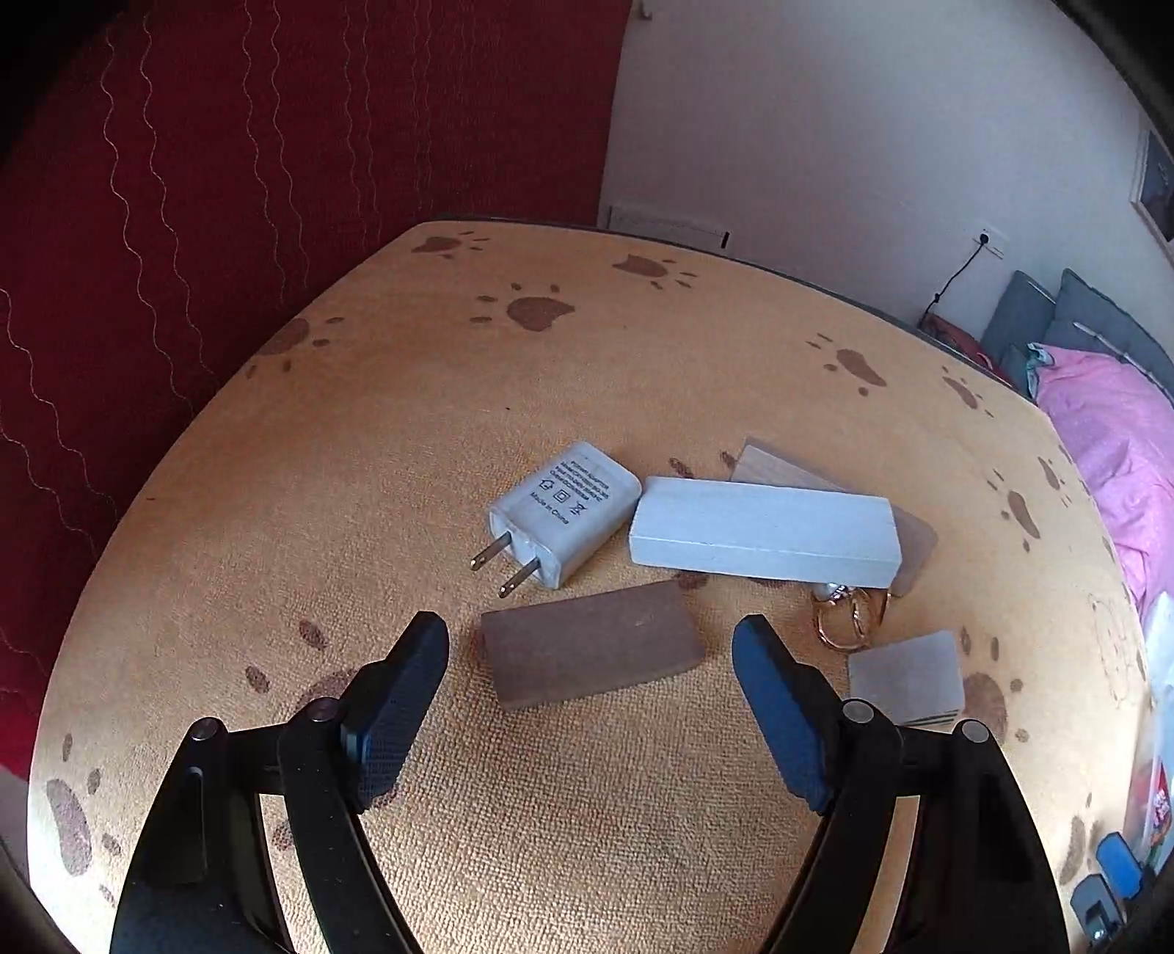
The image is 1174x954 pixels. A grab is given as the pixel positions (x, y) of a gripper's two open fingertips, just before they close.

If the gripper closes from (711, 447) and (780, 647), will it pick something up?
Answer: Yes

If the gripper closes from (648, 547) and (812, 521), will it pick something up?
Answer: No

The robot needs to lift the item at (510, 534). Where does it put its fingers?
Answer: [[702, 453], [738, 627]]

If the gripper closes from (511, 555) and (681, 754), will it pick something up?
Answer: No

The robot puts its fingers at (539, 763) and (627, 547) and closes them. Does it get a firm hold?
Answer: No

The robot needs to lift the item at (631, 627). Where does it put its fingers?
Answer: [[462, 675], [699, 613]]

